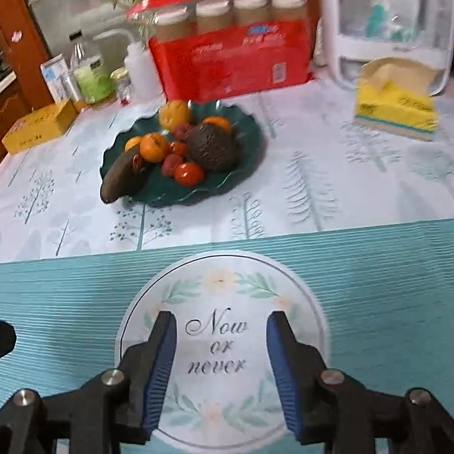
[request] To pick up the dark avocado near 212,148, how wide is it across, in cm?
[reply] 7cm
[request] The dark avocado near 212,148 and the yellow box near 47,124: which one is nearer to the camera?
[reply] the dark avocado
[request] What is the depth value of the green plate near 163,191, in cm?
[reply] 39cm
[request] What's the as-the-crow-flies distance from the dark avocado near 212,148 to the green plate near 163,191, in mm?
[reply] 86mm
